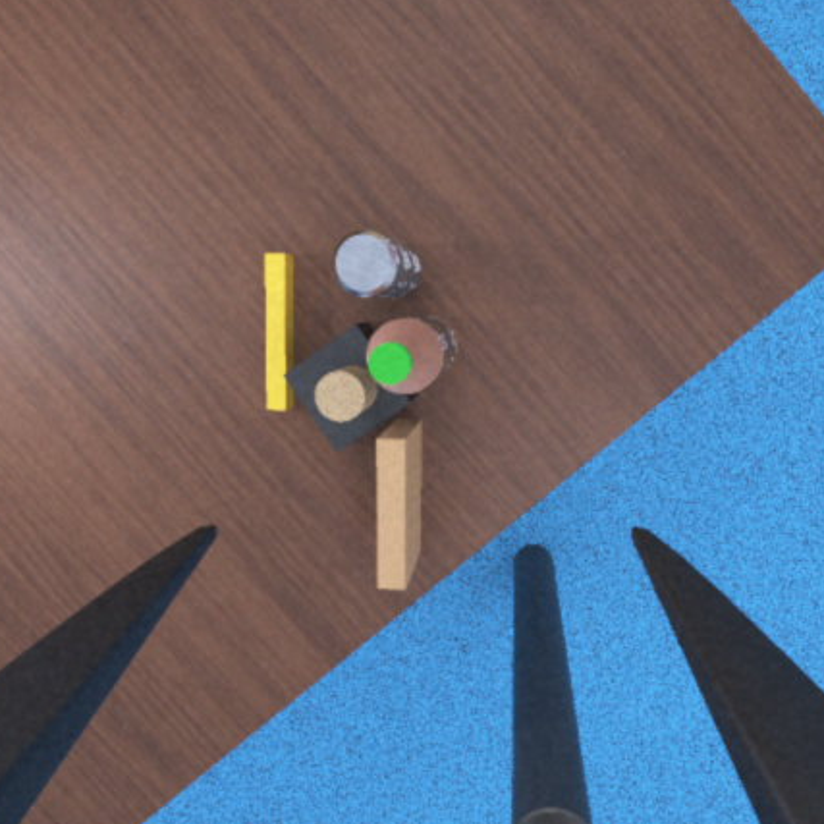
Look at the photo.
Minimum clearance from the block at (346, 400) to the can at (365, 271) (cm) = 3.2
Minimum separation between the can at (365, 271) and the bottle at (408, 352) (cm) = 2.4
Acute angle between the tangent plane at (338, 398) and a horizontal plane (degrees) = 0
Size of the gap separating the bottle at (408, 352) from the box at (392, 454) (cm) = 4.7
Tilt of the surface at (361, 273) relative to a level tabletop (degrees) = 0
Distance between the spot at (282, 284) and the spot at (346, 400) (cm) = 15.3
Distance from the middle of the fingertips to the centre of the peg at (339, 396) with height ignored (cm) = 13.3
